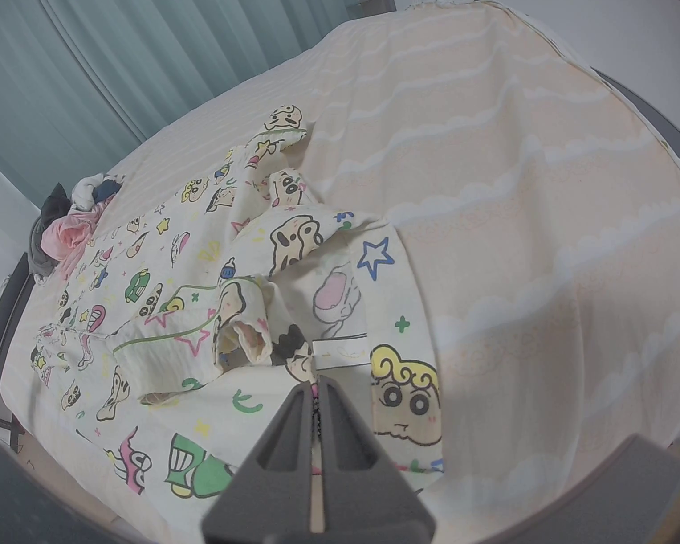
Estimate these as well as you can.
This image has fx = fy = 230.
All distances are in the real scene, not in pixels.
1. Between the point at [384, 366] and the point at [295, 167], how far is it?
20.8cm
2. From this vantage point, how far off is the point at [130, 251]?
24.5cm
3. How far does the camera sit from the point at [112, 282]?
22.7cm
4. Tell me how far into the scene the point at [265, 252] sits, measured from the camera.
15.0cm
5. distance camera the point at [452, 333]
10.8cm
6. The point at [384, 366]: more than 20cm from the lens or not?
Nope
